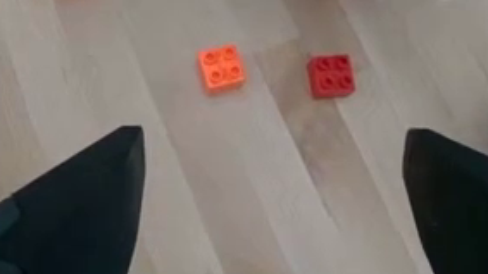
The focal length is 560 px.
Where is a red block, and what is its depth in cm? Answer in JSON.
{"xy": [328, 69], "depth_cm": 46.2}
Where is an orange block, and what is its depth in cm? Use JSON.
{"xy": [219, 61], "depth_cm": 45.1}
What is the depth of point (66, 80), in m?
0.449
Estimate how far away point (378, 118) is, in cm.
47.2
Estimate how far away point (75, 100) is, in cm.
44.4
